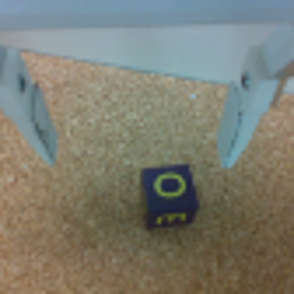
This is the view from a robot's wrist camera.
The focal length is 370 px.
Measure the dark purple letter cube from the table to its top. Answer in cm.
It's 3.4 centimeters tall.
